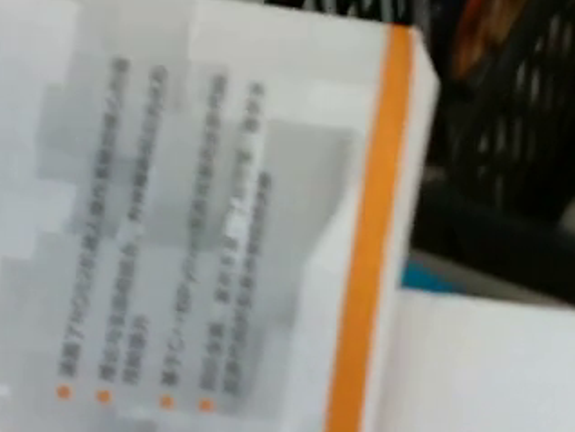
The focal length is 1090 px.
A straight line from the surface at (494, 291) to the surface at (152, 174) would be 0.152 m long.
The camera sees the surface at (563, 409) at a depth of 0.256 m.
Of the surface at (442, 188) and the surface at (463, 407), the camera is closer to the surface at (463, 407).
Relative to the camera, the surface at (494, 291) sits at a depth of 0.339 m.
